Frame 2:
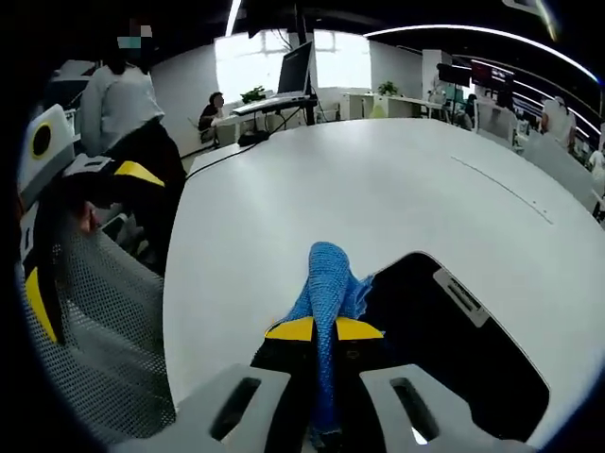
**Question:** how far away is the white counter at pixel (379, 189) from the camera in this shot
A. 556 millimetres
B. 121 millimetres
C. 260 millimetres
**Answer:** C

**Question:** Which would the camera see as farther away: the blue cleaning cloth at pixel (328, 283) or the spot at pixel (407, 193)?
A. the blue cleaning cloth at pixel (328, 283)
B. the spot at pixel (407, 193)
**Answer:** B

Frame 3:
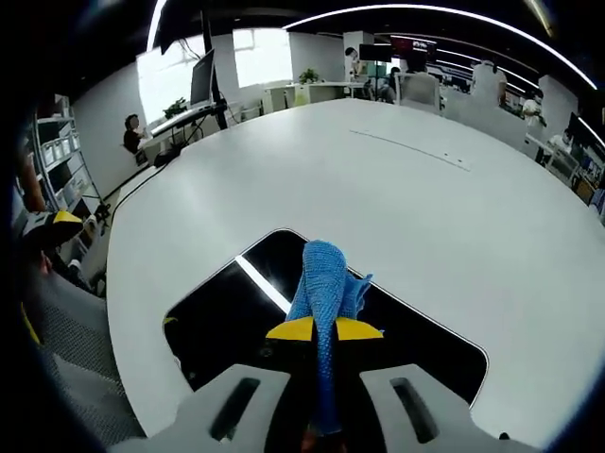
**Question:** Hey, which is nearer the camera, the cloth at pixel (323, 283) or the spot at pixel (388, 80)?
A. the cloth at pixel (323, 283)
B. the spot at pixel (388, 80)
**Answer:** A

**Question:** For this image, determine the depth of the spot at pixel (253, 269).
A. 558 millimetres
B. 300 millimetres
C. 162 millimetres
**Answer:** C

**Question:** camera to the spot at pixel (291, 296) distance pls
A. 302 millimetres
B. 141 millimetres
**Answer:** B

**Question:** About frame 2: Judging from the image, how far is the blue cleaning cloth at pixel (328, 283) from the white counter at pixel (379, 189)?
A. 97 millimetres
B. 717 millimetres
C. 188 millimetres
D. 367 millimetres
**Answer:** C

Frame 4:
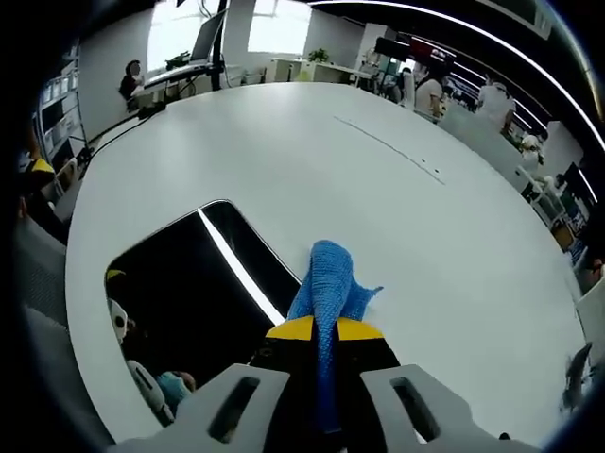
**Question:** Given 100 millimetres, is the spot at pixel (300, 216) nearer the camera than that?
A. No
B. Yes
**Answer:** A

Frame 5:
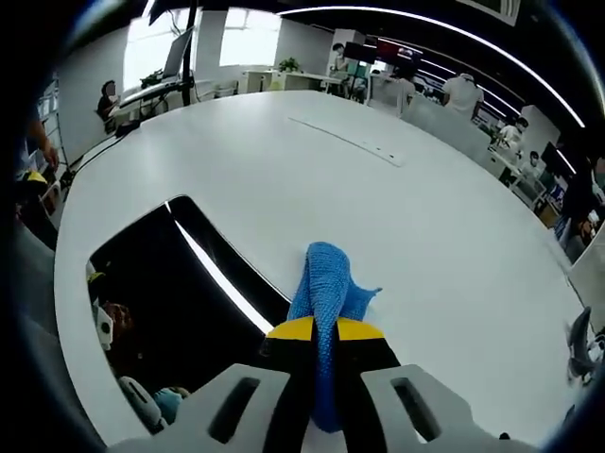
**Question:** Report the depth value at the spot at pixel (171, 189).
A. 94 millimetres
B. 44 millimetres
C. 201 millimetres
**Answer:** C

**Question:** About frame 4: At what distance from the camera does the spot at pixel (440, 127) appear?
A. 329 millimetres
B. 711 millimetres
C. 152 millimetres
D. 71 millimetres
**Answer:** B

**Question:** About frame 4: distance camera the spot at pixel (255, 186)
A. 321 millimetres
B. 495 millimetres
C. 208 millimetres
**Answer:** C

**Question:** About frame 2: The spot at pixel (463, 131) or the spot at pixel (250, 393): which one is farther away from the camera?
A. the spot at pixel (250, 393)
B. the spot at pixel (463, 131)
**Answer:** B

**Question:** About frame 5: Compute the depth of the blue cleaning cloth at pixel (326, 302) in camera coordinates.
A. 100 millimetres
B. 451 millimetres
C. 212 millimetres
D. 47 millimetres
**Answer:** A

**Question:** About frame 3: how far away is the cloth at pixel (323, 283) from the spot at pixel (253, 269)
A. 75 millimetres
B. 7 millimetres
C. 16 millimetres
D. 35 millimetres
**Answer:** A

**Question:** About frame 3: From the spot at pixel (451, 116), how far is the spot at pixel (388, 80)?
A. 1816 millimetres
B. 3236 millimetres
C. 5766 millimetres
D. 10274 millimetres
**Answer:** B

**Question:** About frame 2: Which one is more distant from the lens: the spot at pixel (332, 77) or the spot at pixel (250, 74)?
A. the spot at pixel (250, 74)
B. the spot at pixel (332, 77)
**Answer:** B

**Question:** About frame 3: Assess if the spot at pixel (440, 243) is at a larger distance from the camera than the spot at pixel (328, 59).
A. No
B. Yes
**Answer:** A

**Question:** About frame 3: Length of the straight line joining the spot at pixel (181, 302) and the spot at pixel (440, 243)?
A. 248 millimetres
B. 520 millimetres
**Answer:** A

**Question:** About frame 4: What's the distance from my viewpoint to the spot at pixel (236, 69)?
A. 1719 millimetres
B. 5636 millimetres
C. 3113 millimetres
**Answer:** C

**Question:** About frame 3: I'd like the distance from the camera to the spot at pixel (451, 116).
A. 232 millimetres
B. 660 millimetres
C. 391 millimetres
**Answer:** B

